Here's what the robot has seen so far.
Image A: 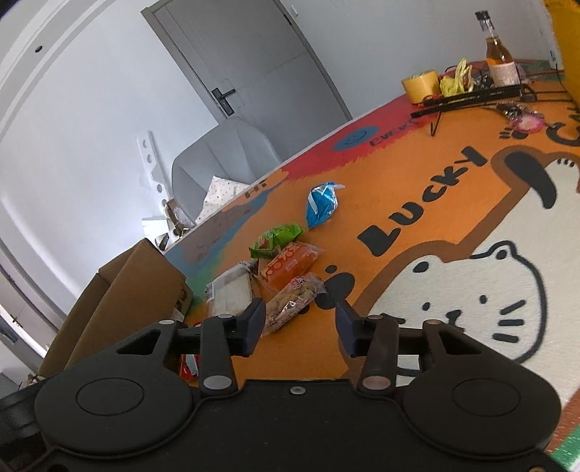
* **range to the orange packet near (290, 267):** 8.9 inches.
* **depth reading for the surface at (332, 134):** 21.3 inches.
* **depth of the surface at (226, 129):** 40.5 inches.
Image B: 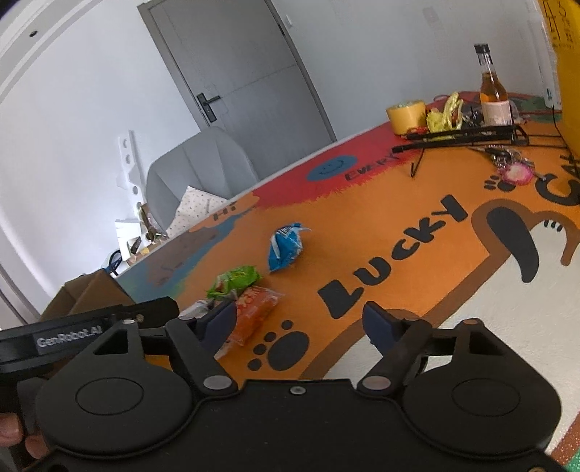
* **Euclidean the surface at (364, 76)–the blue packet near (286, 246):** 46.6 inches.
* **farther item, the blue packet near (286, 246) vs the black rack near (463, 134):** The black rack.
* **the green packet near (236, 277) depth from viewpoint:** 9.9 inches.
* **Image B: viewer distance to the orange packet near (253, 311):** 8.4 inches.
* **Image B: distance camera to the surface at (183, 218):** 38.3 inches.
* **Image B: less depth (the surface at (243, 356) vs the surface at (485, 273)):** The surface at (485, 273).
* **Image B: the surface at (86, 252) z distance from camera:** 67.2 inches.
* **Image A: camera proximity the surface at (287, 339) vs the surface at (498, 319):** The surface at (498, 319).
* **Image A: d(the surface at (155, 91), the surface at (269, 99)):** 32.2 inches.
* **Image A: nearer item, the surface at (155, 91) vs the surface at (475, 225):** The surface at (475, 225).
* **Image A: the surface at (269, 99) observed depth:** 66.6 inches.
